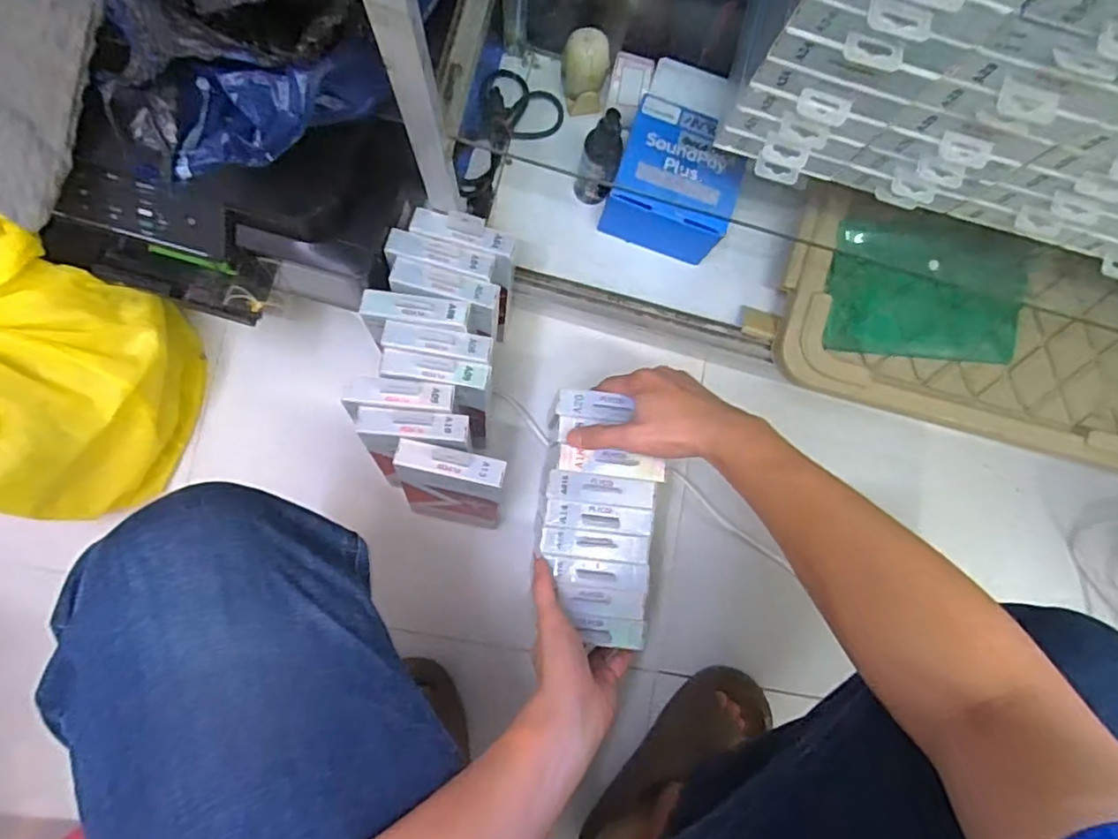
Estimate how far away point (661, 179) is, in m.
0.629
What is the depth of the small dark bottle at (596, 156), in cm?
65.2
